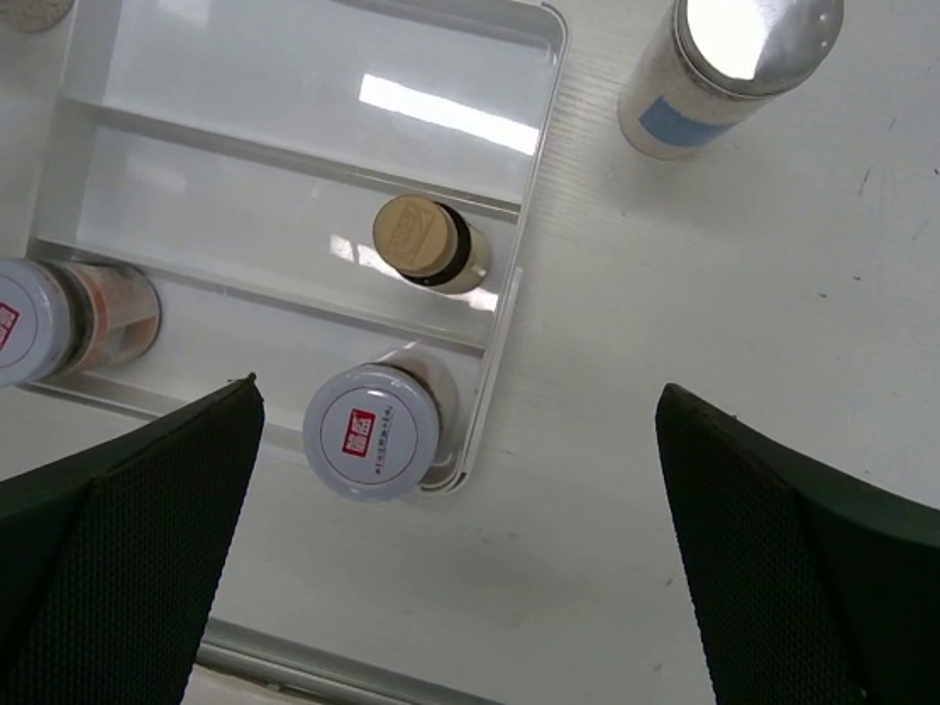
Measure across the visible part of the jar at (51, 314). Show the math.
True span ≈ 5.4 cm
Edge pixels: (51, 263), (51, 375)
Apparent span = 375 − 263 = 112 px
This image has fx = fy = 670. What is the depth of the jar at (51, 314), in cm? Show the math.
Depth = focal length × true span / apparent span = 670 × 5.4 / 112 = 32.3 cm
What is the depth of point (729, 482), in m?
0.105
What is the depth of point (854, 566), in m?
0.070
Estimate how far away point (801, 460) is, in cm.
9.8
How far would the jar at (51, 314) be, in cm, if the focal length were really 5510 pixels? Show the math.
Depth = focal length × true span / apparent span = 5510 × 5.4 / 112 = 265.7 cm
